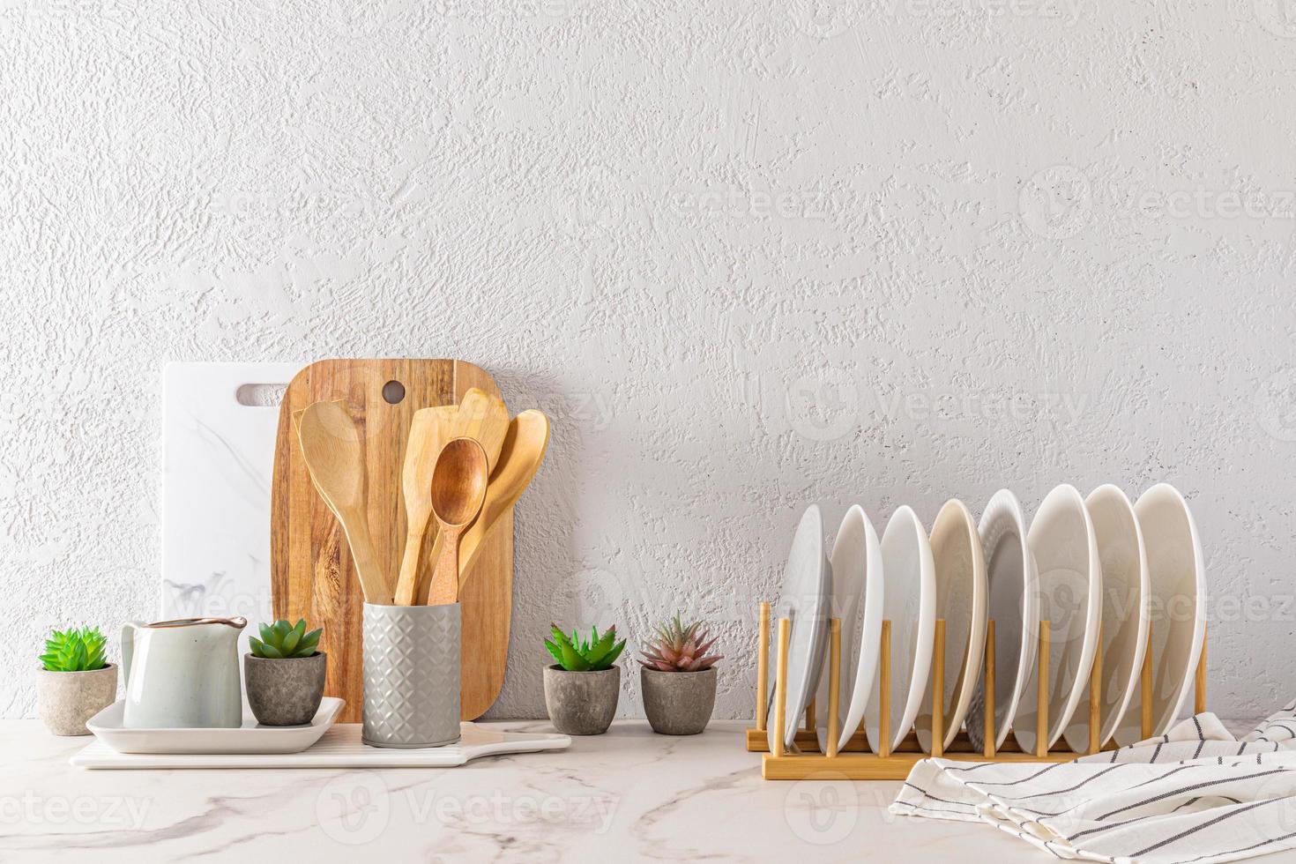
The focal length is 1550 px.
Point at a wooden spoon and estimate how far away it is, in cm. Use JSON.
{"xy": [344, 485], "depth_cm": 155.9}
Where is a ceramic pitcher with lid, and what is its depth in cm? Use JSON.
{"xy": [182, 674], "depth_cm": 149.1}
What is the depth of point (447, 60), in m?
1.71
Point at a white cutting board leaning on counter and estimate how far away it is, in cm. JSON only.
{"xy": [219, 487], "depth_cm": 166.5}
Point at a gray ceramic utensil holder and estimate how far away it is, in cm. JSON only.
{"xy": [411, 675], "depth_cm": 149.7}
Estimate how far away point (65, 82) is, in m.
1.70
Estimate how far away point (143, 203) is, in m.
1.70
